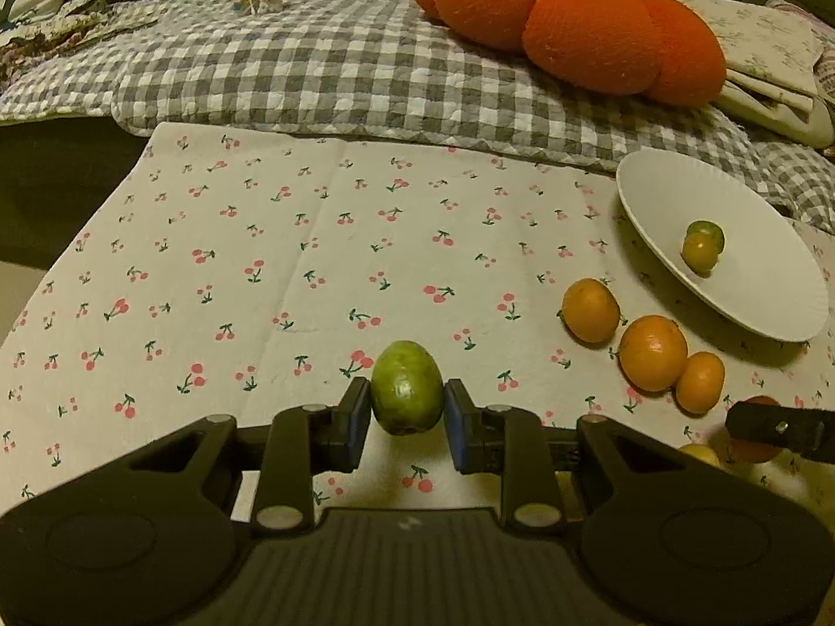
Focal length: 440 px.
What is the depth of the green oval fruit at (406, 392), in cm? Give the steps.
Physical size ≈ 3.3 cm
Endpoints: (403, 340), (409, 434)
Size in pixels = sqrt((409 - 403)^2 + (434 - 340)^2) = 94 px
Depth = focal length * physical size / size in pixels = 440 * 3.3 / 94 = 15.4 cm
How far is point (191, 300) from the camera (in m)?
0.238
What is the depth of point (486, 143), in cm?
35.1
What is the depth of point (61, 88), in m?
0.361
